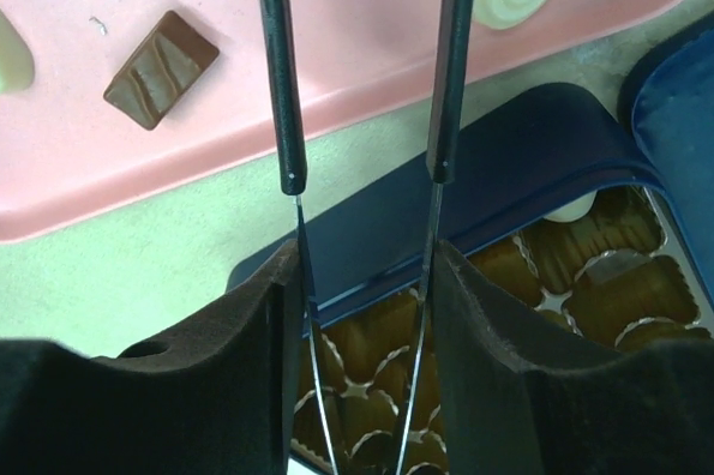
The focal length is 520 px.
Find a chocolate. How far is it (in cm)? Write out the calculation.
Position in the image: (174, 54)
Edge pixels: (125, 113), (195, 30)
Size in the image = sqrt((195 - 125)^2 + (113 - 30)^2) = 109 px
True size: about 3.6 cm
Depth = focal length * true size / size in the image = 520 * 3.6 / 109 = 17.2 cm
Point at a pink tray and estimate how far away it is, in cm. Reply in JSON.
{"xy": [1, 168], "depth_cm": 20.1}
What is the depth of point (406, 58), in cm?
18.0
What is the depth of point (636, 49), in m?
0.18
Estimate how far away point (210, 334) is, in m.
0.08
